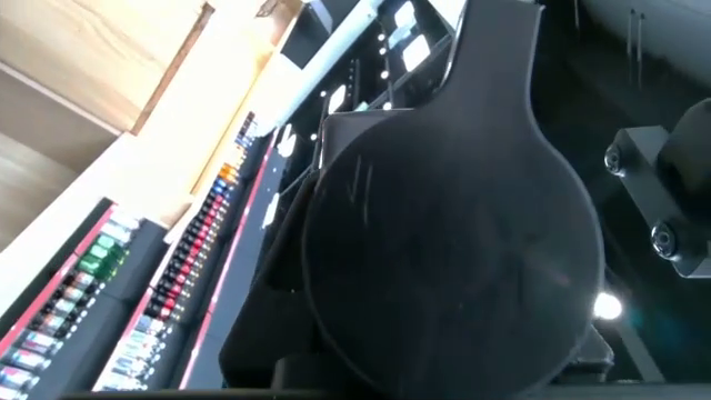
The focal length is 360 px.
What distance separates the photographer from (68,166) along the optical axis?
2.324ft

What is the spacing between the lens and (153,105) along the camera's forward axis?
68.0cm

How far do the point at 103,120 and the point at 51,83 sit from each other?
0.096 metres

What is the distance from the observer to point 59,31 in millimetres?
600

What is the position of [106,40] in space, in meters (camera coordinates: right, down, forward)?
(-0.423, -0.266, 0.609)

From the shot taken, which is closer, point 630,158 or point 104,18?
point 630,158

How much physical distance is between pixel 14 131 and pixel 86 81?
17.4 cm

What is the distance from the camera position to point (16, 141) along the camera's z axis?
663mm

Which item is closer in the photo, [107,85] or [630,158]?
[630,158]

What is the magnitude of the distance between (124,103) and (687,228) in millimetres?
806

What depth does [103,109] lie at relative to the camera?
2.237ft

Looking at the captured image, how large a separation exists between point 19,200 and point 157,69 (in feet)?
1.061

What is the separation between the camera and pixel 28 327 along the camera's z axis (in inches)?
53.47

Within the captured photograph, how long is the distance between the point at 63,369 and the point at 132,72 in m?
1.403

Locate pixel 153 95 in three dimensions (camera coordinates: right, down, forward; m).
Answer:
(-0.374, -0.190, 0.668)

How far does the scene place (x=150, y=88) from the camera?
0.661 m

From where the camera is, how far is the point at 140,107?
2.242 feet

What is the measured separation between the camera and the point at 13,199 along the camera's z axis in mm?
607

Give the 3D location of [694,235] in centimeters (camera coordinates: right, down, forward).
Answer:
(15.8, 1.8, 16.7)

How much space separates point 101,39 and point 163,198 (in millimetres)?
358
